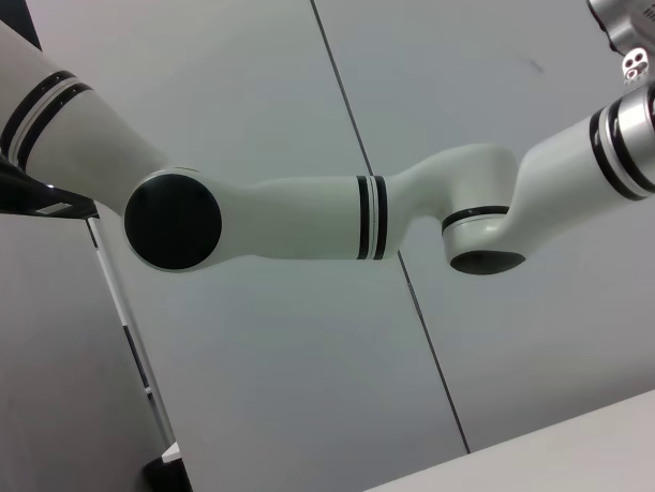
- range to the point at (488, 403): 32.8 inches
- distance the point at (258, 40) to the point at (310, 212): 19.5 inches
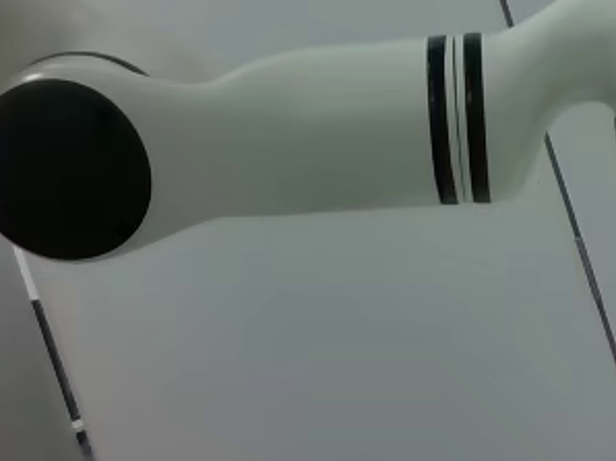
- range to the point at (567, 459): 33.5 inches
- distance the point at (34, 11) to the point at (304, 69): 4.8 inches
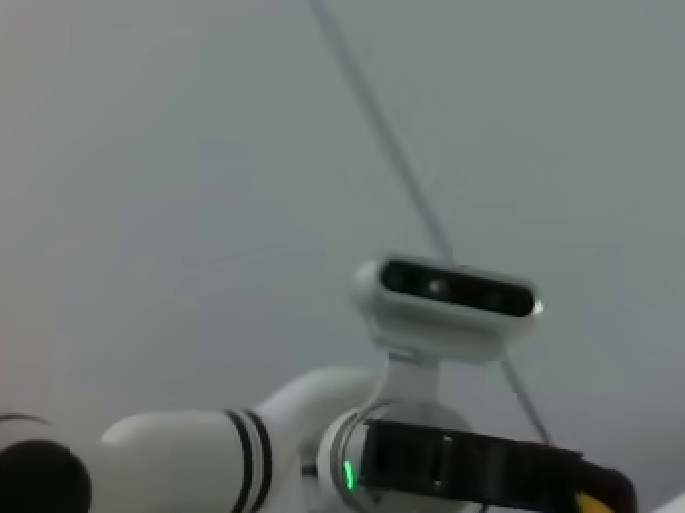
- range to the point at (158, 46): 38.1 inches
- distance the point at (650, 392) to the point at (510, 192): 7.9 inches
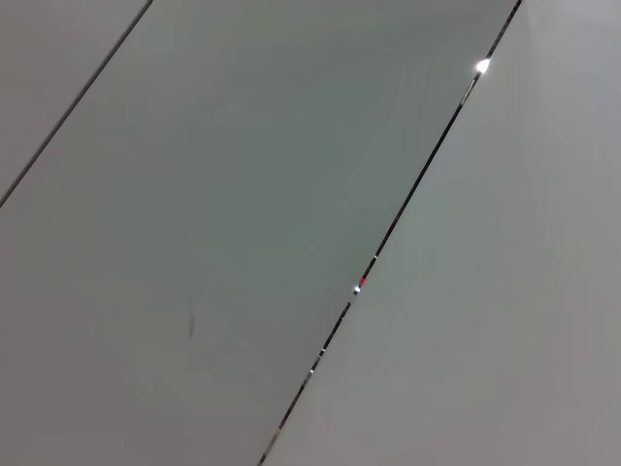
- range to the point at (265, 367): 27.3 inches
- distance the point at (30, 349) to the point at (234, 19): 16.9 inches
